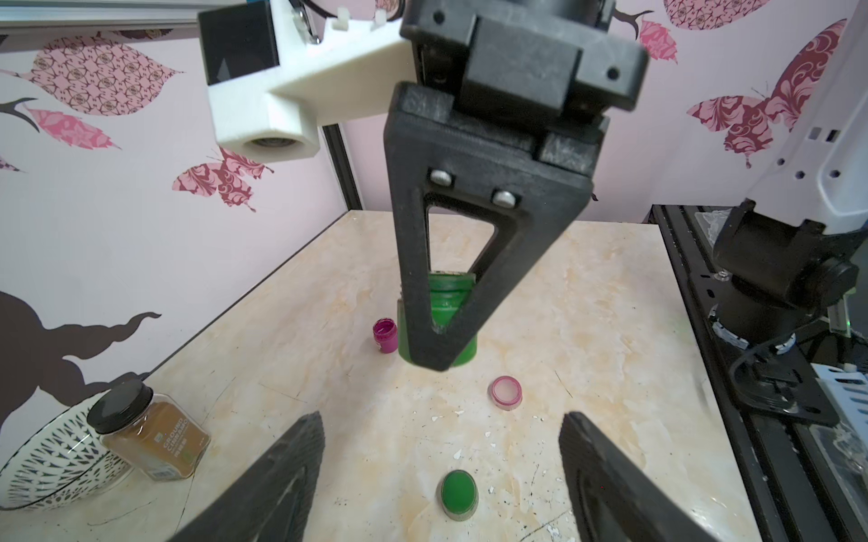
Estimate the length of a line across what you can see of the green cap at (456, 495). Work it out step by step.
True size ≈ 3.3 cm
Endpoints: (439, 495), (477, 495)
Size in the image = 477 − 439 = 38 px
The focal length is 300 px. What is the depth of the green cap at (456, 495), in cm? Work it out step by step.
Depth = focal length × true size ÷ size in the image = 300 × 3.3 ÷ 38 = 26.1 cm
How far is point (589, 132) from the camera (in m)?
0.09
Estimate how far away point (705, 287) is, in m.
0.42
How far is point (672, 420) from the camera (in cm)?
29.7
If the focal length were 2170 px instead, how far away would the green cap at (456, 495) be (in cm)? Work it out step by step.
Depth = focal length × true size ÷ size in the image = 2170 × 3.3 ÷ 38 = 188.4 cm
